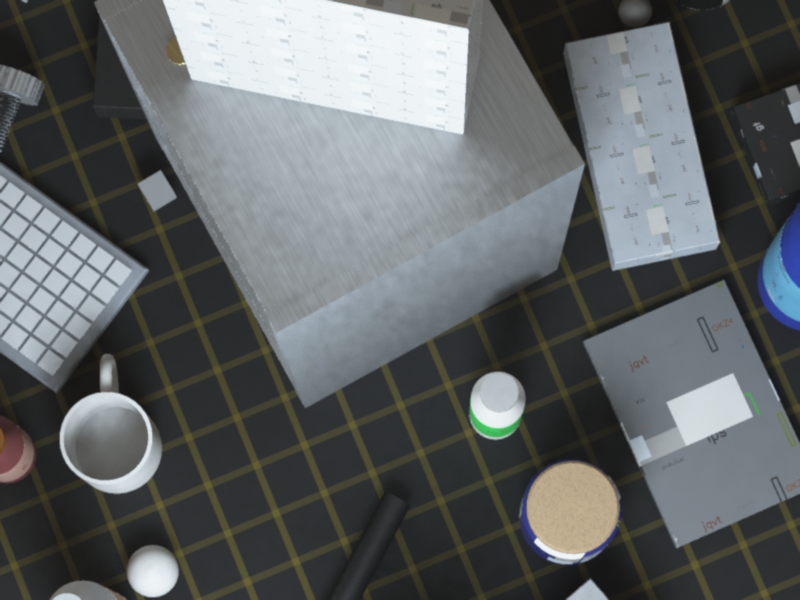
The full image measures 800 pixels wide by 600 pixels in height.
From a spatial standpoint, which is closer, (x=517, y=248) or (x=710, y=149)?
(x=517, y=248)

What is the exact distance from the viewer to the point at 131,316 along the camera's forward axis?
7.706ft

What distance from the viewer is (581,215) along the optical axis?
7.736 ft

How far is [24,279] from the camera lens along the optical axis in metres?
2.338

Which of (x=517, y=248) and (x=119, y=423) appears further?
(x=119, y=423)

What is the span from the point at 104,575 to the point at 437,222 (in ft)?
1.831

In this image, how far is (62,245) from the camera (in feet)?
7.693

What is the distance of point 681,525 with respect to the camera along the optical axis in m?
2.304

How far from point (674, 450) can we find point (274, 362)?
0.345 m

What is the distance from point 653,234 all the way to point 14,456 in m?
0.560

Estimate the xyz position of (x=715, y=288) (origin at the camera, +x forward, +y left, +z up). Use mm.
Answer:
(2335, -266, 10)

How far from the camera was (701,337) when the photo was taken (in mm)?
2329

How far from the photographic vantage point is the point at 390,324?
214.7 centimetres

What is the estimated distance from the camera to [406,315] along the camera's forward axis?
2.147 metres

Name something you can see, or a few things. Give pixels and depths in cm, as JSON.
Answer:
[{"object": "cube", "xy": [157, 190], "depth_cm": 234.3}, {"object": "book", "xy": [698, 413], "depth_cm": 231.8}]

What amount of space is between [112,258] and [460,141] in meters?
0.506

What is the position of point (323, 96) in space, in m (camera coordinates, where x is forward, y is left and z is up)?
(1.903, 0.053, 0.140)
